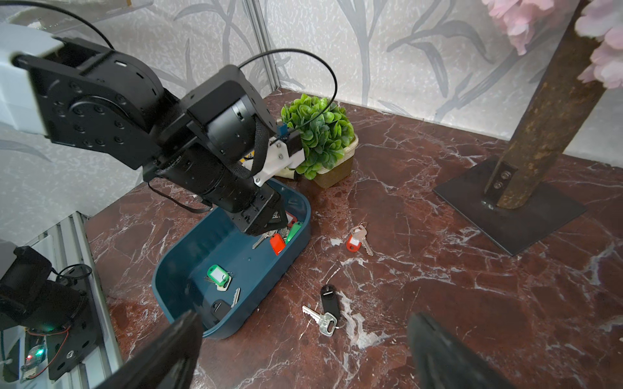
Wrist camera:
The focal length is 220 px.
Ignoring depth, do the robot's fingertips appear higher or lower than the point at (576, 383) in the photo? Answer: higher
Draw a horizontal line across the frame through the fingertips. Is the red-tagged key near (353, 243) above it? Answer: yes
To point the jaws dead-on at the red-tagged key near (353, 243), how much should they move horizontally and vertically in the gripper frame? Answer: 7.9 cm to the right, 14.0 cm down
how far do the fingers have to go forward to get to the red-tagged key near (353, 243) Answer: about 22.9 cm
